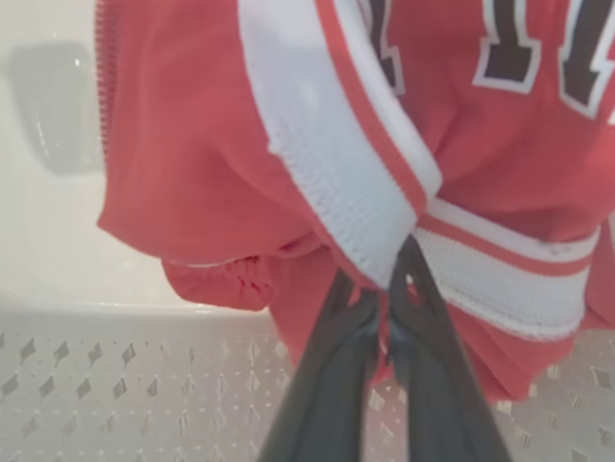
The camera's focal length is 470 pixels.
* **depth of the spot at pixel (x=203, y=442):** 0.197 metres.
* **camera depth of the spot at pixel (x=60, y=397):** 0.208 metres.
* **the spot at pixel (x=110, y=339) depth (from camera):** 0.230 metres.
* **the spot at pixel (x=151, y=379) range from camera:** 0.218 metres.
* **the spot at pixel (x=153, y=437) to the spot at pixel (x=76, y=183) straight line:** 0.105 metres.
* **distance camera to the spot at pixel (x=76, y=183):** 0.210 metres.
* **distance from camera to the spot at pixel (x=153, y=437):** 0.198 metres.
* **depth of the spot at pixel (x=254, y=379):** 0.220 metres.
